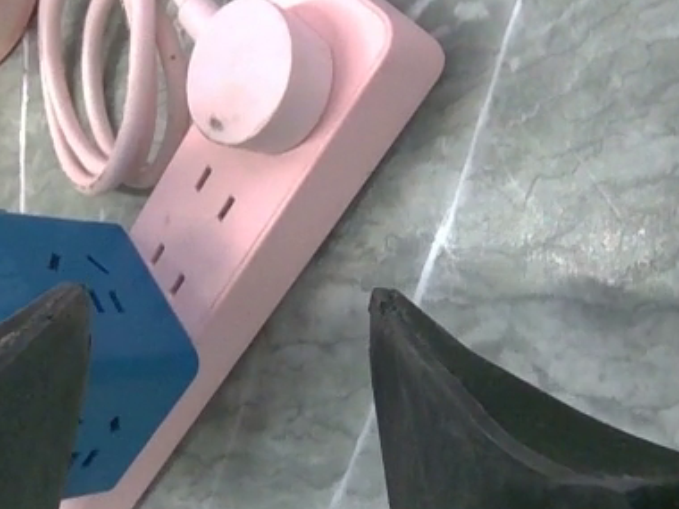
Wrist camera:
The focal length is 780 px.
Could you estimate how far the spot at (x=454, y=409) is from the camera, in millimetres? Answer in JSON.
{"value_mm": 89}
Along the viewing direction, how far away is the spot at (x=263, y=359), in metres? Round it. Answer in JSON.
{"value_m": 0.24}
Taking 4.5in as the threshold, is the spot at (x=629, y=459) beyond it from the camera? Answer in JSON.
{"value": false}
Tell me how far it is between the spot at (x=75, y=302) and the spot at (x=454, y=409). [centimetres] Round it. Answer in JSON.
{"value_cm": 7}
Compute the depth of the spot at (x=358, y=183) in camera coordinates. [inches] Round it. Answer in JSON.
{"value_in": 8}
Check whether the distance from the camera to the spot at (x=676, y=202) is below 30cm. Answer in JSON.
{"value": true}
